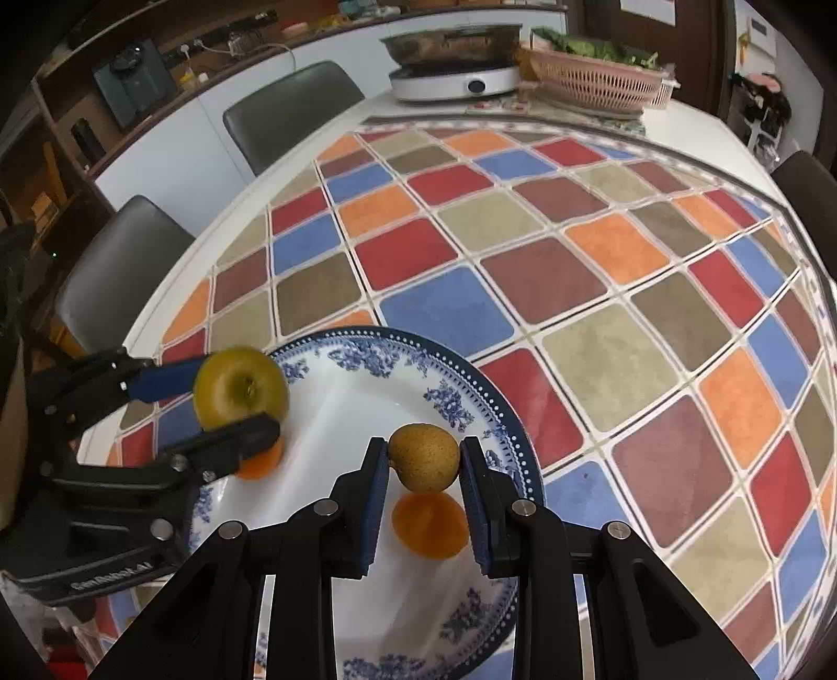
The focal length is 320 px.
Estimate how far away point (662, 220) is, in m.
0.21
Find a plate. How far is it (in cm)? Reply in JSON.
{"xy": [344, 388], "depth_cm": 18.3}
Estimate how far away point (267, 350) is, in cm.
22.0
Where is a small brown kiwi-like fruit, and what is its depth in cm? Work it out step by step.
Position in the image: (423, 456)
Edge pixels: (424, 423), (424, 494)
Span in the image = 494 - 423 = 71 px
True span ~ 2.5 cm
Distance from the camera = focal length * true span / span in the image = 320 * 2.5 / 71 = 11.3 cm
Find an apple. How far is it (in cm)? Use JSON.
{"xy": [241, 391], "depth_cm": 12.5}
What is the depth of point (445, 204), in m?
0.26
